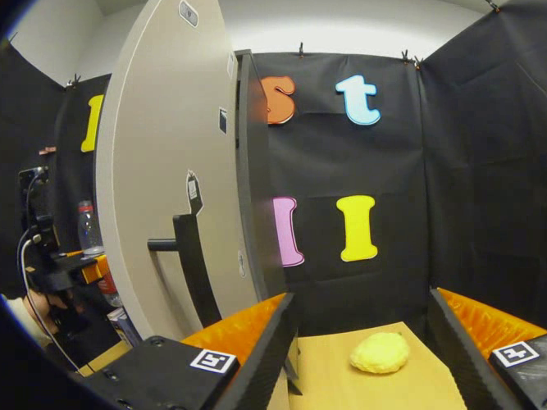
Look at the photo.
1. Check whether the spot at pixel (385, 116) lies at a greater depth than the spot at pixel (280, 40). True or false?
false
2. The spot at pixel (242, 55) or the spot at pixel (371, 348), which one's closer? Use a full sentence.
Looking at the spot at pixel (371, 348) and the spot at pixel (242, 55), what sits nearer the lens is the spot at pixel (242, 55).
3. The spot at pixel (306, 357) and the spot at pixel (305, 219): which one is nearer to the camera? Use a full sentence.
Depth-wise, of the spot at pixel (306, 357) and the spot at pixel (305, 219), the nearer is the spot at pixel (306, 357).
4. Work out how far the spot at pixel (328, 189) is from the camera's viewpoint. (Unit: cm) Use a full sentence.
Along the camera's viewing axis, the spot at pixel (328, 189) is 90.6 centimeters out.
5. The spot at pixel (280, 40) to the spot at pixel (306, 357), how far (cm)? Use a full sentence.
A string stretched from the spot at pixel (280, 40) to the spot at pixel (306, 357) would measure 144.0 centimeters.
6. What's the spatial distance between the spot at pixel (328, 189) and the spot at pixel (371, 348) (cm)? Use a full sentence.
The distance of the spot at pixel (328, 189) from the spot at pixel (371, 348) is about 60.7 centimeters.
